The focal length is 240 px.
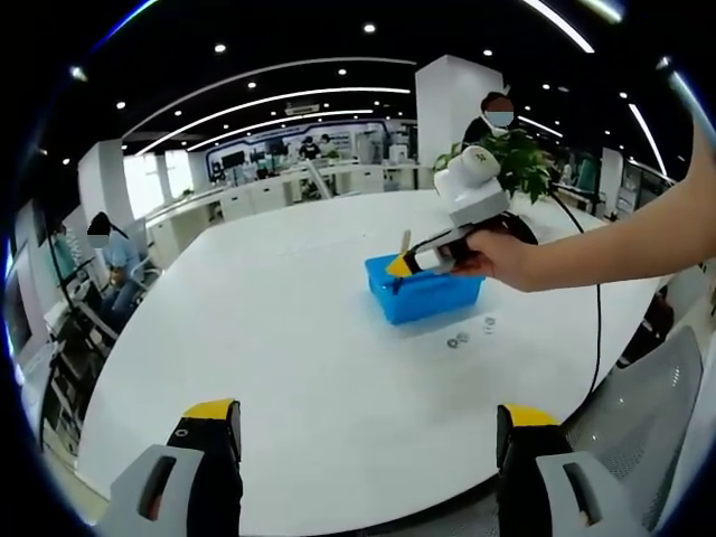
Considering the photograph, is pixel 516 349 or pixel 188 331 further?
pixel 188 331

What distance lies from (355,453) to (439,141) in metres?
3.451

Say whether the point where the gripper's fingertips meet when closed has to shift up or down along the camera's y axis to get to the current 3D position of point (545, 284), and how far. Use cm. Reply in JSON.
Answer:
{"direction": "up", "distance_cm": 6.2}

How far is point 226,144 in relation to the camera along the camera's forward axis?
14.320 ft

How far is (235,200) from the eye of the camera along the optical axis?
2222 millimetres

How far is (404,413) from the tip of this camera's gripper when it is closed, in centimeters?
13.5

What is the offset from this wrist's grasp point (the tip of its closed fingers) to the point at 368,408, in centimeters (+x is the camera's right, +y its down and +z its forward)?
(-0.5, 7.1, 11.6)

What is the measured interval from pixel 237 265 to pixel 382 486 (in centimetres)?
58.2

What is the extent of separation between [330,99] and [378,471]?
5.868 metres

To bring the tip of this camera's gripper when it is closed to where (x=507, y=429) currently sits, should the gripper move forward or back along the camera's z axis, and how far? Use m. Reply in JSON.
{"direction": "back", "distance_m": 0.041}

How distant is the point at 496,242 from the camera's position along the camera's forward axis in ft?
0.692

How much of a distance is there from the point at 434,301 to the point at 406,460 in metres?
0.219

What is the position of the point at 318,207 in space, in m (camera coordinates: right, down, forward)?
(-0.220, -0.344, 0.954)

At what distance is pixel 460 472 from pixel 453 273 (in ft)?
0.740

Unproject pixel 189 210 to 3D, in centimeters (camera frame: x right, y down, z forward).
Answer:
(-247.6, -106.3, 243.1)

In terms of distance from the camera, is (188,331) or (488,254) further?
(188,331)

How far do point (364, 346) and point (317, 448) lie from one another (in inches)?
5.88

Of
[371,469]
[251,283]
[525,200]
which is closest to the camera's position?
[371,469]

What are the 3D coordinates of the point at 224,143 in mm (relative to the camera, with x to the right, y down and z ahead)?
(-3693, -3667, 4334)

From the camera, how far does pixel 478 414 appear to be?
0.209 m

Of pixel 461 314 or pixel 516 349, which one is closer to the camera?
pixel 516 349

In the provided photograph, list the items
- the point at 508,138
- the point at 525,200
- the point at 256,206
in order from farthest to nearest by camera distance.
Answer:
1. the point at 256,206
2. the point at 525,200
3. the point at 508,138

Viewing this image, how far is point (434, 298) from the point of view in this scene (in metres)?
0.330

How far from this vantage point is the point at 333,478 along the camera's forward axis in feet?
0.545

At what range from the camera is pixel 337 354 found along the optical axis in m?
0.300

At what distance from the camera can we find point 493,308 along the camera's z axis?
13.81 inches

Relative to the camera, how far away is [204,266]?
0.571m
